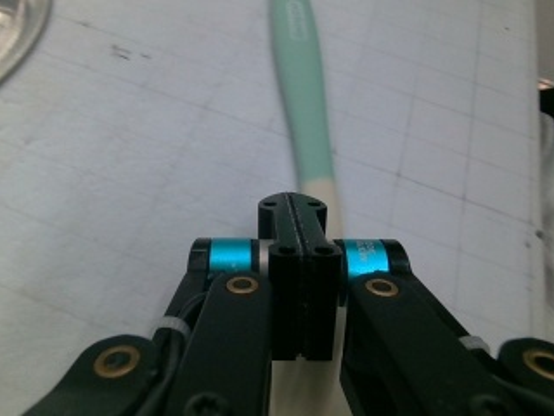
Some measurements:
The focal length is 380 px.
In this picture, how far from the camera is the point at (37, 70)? Its depth is about 0.130 metres.
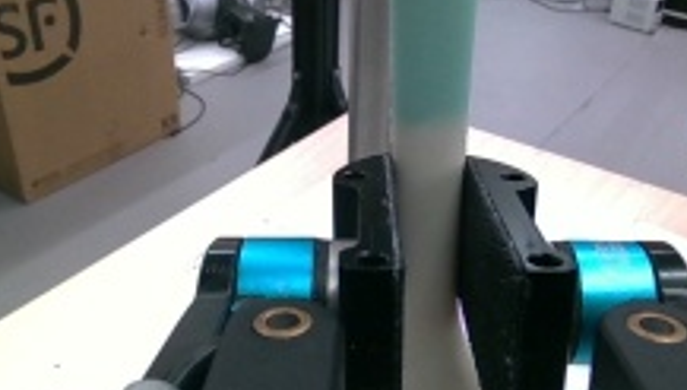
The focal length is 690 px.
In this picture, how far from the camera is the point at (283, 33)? Its depth is about 2.849 metres.
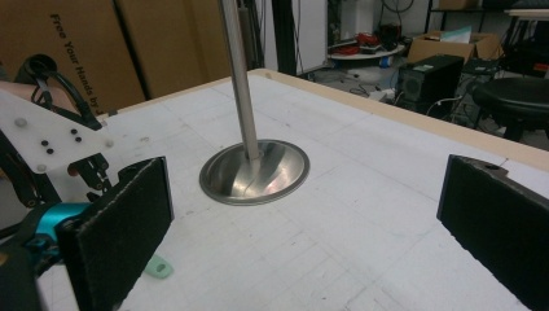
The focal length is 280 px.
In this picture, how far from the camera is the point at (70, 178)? Its depth is about 0.409 metres.
